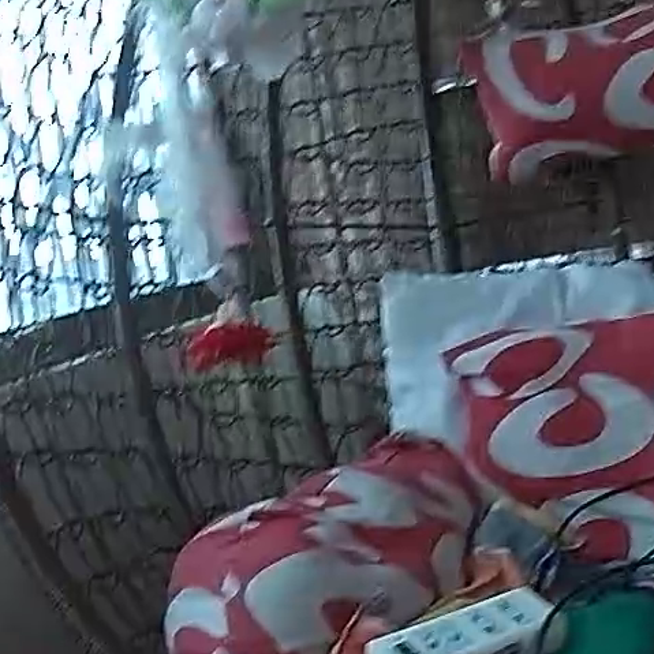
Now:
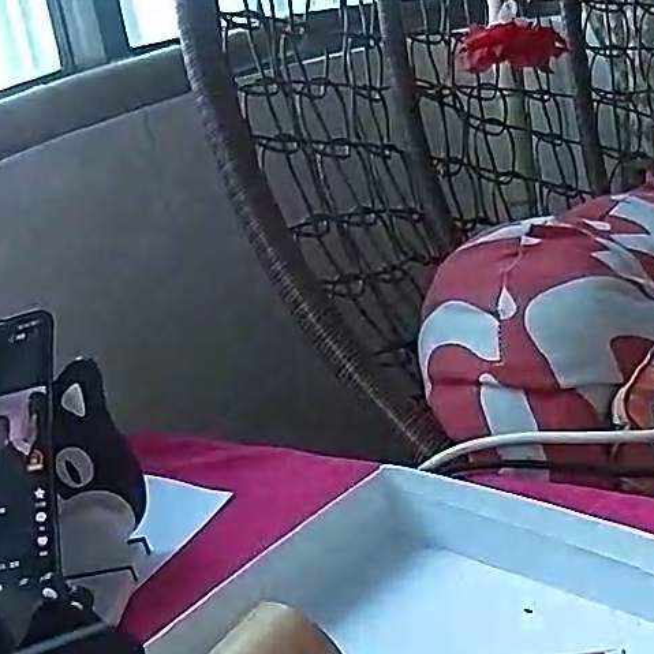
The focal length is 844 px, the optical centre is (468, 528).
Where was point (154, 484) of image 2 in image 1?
out of view
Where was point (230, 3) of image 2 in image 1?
out of view
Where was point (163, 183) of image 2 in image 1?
out of view
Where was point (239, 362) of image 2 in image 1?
[25, 653]
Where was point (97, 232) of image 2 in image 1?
out of view
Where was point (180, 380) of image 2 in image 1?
out of view
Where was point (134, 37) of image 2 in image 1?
out of view
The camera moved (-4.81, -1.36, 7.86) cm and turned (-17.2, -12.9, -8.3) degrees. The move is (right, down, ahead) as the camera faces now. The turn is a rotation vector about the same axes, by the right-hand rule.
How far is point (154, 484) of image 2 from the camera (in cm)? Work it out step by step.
Same point in image 1: out of view, so can't triangulate
Estimated depth: about 52.6 cm
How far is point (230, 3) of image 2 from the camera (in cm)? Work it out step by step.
Same point in image 1: out of view, so can't triangulate
Estimated depth: about 47.1 cm
